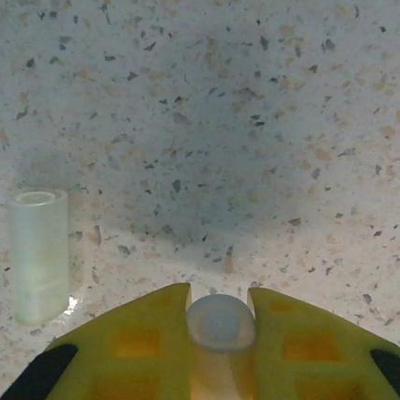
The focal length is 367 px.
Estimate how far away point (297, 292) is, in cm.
11.4
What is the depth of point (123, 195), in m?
0.10
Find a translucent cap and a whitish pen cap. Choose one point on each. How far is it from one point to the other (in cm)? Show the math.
Translucent cap: at (40, 255), depth ≈ 11.0 cm
Whitish pen cap: at (218, 323), depth ≈ 7.1 cm
Offset in the image plane ≈ 5.4 cm
Depth offset = 11.0 − 7.1 = 3.9 cm
Total distance = √(offset in the image plane² + depth offset²) = √(5.4² + 3.9²) = 6.7 cm
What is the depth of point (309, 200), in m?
0.11
